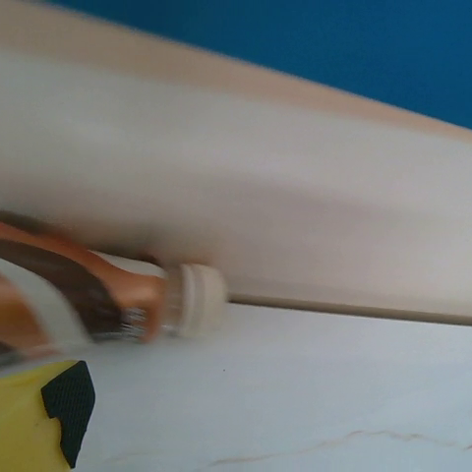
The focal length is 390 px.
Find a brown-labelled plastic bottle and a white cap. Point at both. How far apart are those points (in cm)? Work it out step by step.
Brown-labelled plastic bottle: at (43, 295), depth ≈ 13.2 cm
White cap: at (205, 297), depth ≈ 17.8 cm
Offset across the image ≈ 4.8 cm
Depth offset = 17.8 - 13.2 = 4.6 cm
Distance = √(offset across the image² + depth offset²) = √(4.8² + 4.6²) = 6.6 cm
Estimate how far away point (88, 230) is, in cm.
15.2
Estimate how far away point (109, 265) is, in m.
0.153
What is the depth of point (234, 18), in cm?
8.7
